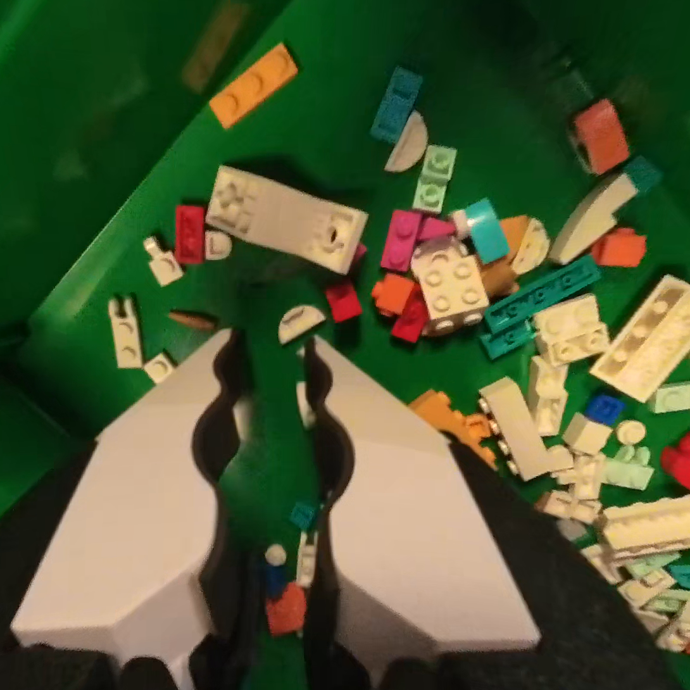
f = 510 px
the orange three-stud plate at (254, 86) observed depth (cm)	14.0
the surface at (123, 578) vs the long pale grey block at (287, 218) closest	surface at (123, 578)
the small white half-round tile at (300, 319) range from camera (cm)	15.9
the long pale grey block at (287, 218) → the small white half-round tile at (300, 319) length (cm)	3.3
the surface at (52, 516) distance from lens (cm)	7.1
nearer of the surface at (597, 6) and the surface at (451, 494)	surface at (451, 494)
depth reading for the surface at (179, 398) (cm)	10.2
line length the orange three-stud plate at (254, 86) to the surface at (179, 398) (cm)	8.8
